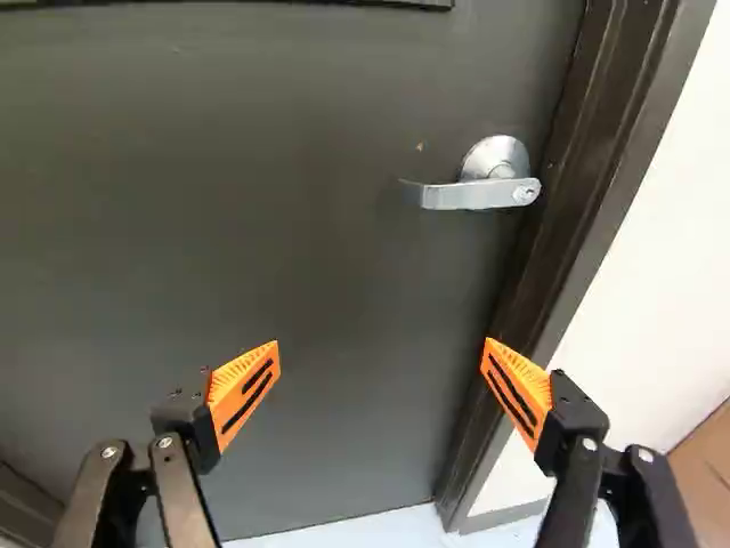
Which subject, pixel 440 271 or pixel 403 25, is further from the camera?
pixel 440 271

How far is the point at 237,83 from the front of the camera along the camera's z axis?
245mm

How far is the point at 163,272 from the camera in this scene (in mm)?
328

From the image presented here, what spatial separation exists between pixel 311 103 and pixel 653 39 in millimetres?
294

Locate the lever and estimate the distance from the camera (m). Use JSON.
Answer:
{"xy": [475, 194], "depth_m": 0.265}

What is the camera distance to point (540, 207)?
0.34 m

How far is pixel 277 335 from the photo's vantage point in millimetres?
410

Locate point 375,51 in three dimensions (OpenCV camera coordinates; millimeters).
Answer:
(1, -217, 250)

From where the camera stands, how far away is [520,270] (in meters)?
0.38

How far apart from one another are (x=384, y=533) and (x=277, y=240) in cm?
96.5

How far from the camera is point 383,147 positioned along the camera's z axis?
29.5cm

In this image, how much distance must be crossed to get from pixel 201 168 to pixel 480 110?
30.0 centimetres

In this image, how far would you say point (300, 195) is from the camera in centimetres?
30.7

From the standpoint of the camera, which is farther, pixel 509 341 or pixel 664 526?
pixel 509 341

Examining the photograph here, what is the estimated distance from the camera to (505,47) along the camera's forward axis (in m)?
0.26

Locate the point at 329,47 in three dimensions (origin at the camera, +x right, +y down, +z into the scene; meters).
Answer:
(-0.041, -0.215, 0.242)

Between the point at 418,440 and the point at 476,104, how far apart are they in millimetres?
680

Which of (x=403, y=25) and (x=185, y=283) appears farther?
(x=185, y=283)
